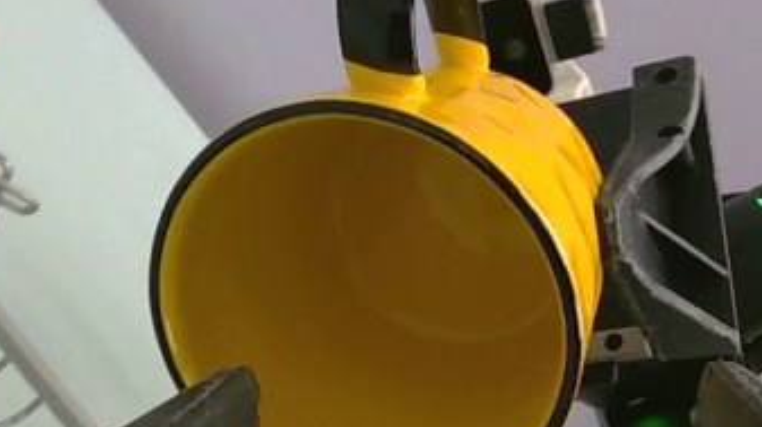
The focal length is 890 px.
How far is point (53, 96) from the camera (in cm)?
64.3
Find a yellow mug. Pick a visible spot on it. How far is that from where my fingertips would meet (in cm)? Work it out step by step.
Where the fingertips would meet: at (473, 383), depth ≈ 14.9 cm
Yellow mug: at (378, 247), depth ≈ 21.8 cm
Forward = object depth - fingertip depth = 21.8 - 14.9 = 6.9 cm
Right of the fingertips ≈ -2.4 cm
Down from the fingertips ≈ -2.5 cm
Distance = sqrt(forward^2 + right^2 + down^2) = sqrt(6.9^2 + (-2.4)^2 + (-2.5)^2) = 7.7 cm
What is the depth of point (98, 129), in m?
0.66
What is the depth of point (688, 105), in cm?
26.8
